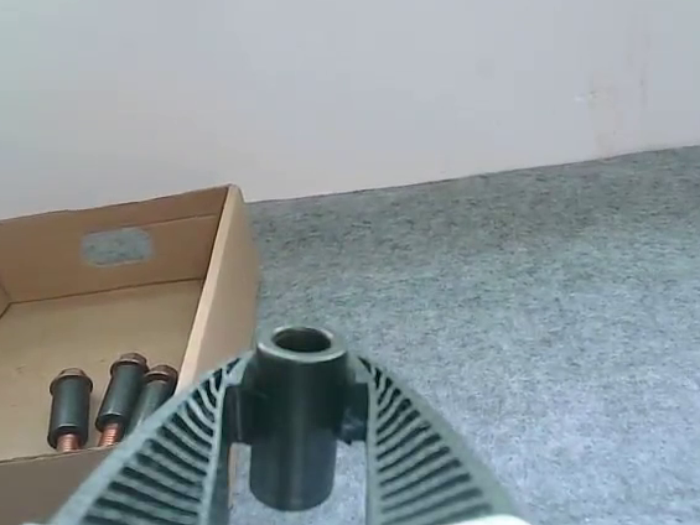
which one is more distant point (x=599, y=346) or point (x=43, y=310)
point (x=43, y=310)

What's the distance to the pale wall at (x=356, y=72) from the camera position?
approx. 41.7 centimetres

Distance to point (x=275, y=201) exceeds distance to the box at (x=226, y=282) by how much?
approx. 20.1 centimetres

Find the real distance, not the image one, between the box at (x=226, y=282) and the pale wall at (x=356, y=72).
approx. 21.0 centimetres

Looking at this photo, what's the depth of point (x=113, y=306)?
approx. 39.6 centimetres

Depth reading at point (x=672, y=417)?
approx. 24.8 centimetres

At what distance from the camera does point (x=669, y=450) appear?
approx. 23.5 centimetres

